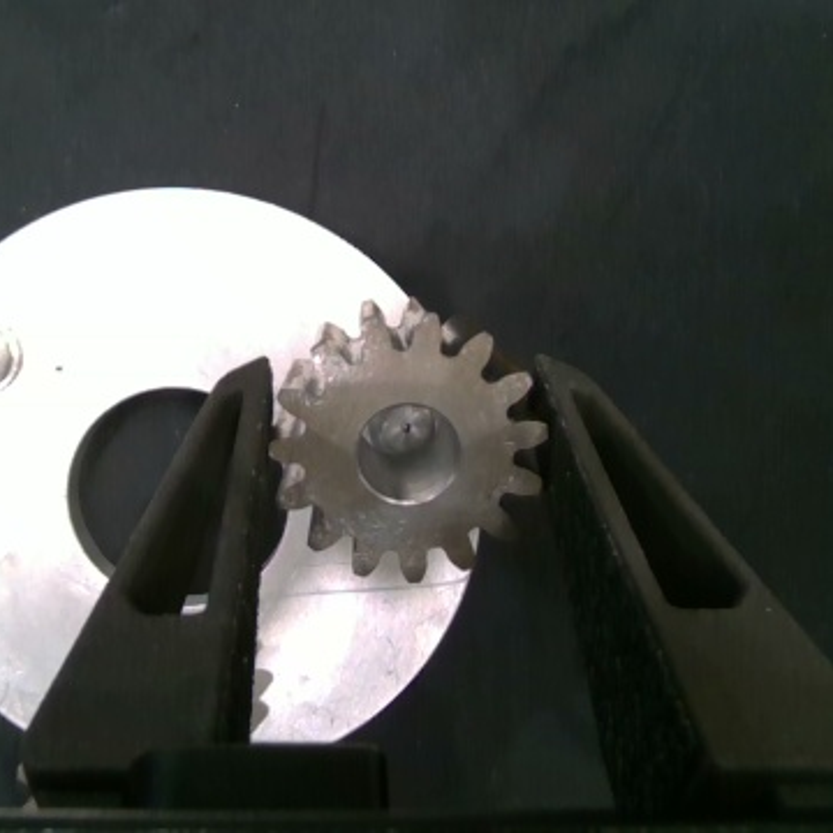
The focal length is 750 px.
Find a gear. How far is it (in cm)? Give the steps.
Location: (399, 440)
Endpoints: (290, 377), (496, 497)
Apparent span = √((496 − 290)² + (497 − 377)²) = 238 px
Physical span ≈ 3.5 cm
Depth = focal length × physical span ÷ apparent span = 750 × 3.5 ÷ 238 = 11.0 cm
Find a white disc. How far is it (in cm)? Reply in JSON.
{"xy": [163, 285], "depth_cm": 16.4}
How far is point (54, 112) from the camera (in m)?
0.168
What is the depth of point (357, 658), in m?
0.175
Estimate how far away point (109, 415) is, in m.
0.176
